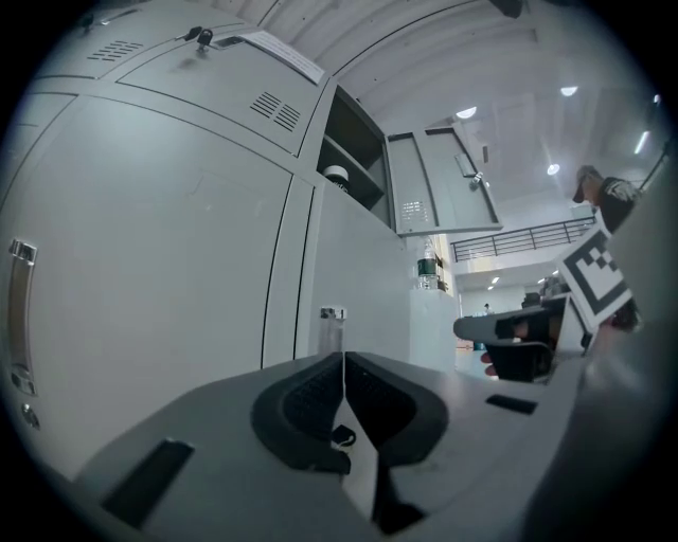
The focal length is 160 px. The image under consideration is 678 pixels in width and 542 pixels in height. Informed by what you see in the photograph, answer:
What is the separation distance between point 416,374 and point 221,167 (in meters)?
0.21

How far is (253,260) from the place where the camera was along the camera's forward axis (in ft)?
0.41

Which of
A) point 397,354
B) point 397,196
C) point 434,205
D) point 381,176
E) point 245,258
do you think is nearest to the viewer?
point 245,258

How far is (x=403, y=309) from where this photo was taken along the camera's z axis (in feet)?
1.03

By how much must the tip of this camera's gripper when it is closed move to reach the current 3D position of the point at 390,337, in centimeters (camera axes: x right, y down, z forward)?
(7.8, 6.0, 15.0)

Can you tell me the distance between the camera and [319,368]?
8.2cm

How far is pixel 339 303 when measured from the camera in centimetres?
17.7

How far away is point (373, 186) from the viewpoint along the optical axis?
453 millimetres

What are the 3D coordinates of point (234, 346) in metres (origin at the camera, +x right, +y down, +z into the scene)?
(-0.081, 0.057, 0.103)

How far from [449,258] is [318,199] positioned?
591.5 cm

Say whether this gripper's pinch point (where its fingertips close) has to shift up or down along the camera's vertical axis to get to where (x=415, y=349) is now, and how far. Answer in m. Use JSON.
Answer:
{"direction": "down", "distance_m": 0.138}

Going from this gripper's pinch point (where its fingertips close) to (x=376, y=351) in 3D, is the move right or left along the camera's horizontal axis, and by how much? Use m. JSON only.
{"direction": "right", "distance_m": 0.046}

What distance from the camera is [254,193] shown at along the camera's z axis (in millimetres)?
131

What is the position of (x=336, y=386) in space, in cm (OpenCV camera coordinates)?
(-0.3, 7.8, 9.5)

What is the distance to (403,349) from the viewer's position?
0.30 m

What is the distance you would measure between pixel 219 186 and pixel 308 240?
0.10 meters

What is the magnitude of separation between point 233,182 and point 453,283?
5914 millimetres

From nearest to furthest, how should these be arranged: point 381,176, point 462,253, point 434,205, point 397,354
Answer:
point 397,354
point 434,205
point 381,176
point 462,253

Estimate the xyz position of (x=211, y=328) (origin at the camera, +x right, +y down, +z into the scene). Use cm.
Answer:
(-9.3, 4.1, 9.3)

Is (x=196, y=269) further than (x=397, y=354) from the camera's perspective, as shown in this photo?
No

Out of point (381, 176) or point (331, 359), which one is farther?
point (381, 176)

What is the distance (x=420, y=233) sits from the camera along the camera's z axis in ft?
1.13

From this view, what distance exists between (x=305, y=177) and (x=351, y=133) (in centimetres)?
46.7

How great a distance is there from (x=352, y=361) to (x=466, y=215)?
41.0 cm

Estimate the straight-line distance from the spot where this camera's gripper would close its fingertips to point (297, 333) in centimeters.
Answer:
6.0

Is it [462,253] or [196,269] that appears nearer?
[196,269]

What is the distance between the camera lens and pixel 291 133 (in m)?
0.17
